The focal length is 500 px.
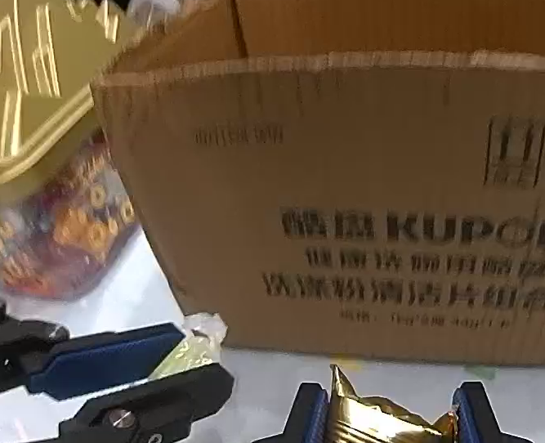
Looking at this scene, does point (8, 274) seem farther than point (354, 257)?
Yes

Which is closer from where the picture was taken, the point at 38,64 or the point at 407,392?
the point at 407,392

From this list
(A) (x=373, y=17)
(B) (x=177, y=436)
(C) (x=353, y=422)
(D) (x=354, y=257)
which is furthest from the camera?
(A) (x=373, y=17)

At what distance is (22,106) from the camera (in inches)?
10.81

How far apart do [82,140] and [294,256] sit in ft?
0.589

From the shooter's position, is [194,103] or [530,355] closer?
[194,103]

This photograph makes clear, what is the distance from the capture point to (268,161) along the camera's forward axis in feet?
0.559

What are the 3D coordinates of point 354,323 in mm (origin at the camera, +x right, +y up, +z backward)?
(35, -45, -217)

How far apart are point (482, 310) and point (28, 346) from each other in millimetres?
170

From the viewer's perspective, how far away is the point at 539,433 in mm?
182

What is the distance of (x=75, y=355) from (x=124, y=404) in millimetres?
29

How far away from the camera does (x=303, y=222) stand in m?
0.185

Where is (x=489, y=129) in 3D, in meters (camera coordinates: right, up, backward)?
(0.063, 0.028, -0.137)

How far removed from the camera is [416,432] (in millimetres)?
103

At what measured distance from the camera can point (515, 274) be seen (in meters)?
0.171

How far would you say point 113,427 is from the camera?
116 mm

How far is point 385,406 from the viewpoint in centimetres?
11.0

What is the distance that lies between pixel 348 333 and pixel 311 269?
1.73 inches

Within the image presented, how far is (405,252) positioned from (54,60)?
26.0cm

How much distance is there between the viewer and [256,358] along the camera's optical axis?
251mm

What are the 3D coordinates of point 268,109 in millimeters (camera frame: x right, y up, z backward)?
(-2, 35, -156)

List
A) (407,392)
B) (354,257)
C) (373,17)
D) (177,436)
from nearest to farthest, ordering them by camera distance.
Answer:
(177,436) → (354,257) → (407,392) → (373,17)

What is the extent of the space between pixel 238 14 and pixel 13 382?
9.21 inches
